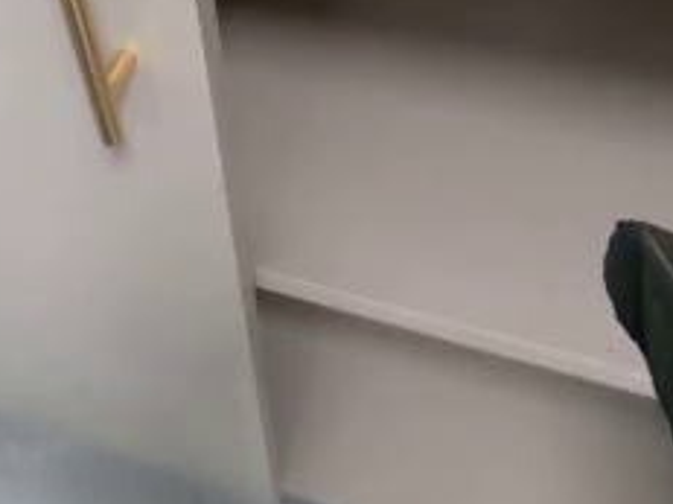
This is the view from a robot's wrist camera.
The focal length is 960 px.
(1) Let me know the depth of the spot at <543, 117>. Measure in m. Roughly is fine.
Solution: Approximately 0.65m.
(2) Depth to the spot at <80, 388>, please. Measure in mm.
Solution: 757mm or so.
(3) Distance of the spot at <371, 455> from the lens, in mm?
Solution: I'd estimate 830mm.
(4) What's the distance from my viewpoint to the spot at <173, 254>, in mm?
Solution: 553mm, roughly.
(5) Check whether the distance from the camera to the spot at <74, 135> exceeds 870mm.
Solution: No.
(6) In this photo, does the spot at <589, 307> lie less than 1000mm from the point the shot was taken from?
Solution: Yes.
